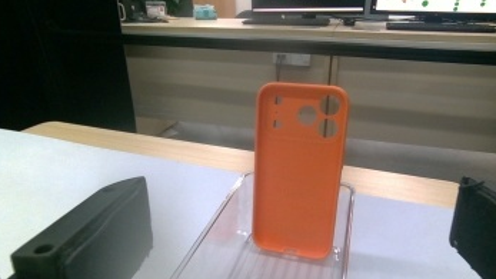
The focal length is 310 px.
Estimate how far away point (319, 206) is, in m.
0.275
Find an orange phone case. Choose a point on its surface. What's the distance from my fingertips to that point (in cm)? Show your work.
Where the fingertips would meet: at (297, 183), depth ≈ 11.2 cm
Orange phone case: at (303, 110), depth ≈ 25.7 cm
Ahead = object depth − fingertip depth = 25.7 − 11.2 = 14.5 cm
Right of the fingertips ≈ 1.7 cm
Down from the fingertips ≈ -5.1 cm
Distance = √(ahead² + right² + down²) = √(14.5² + 1.7² + (-5.1)²) = 15.5 cm
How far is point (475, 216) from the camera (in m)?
0.082
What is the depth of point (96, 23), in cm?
121.9
